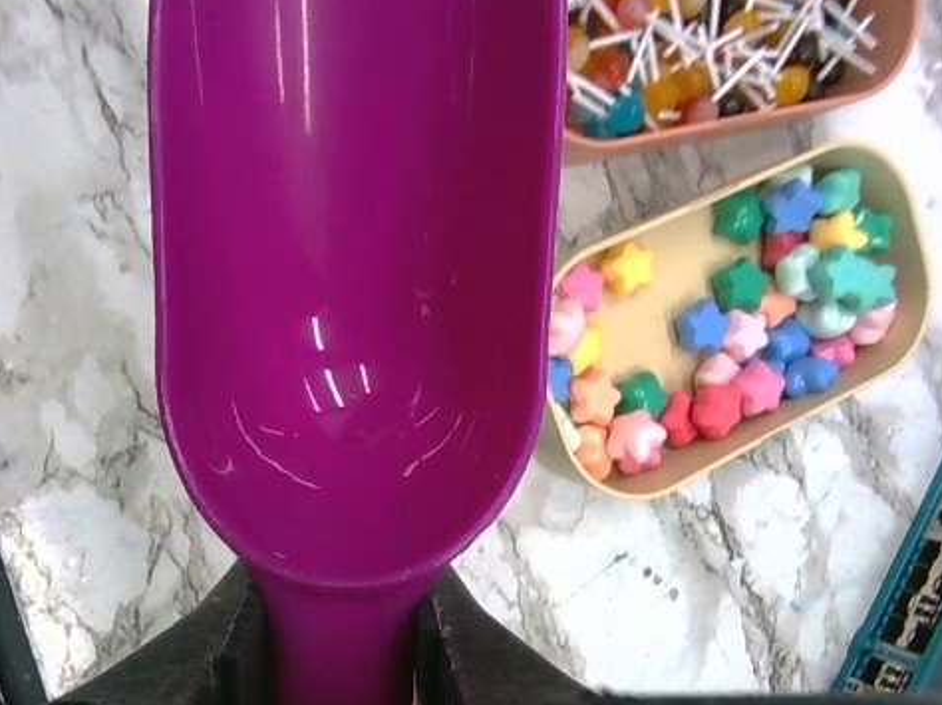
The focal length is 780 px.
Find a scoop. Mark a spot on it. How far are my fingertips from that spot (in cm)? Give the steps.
Where the fingertips would meet: at (355, 562), depth: about 14.9 cm
Scoop: at (354, 136), depth: about 13.3 cm
Forward = object depth - fingertip depth = 13.3 - 14.9 = -1.6 cm
Right of the fingertips: about 0.1 cm
Down from the fingertips: about -7.5 cm
Straight-line distance = sqrt(forward^2 + right^2 + down^2) = sqrt((-1.6)^2 + 0.1^2 + (-7.5)^2) = 7.7 cm
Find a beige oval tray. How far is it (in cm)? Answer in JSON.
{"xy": [682, 241], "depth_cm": 34.2}
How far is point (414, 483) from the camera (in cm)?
12.9
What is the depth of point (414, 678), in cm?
12.1
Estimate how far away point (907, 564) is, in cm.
39.7
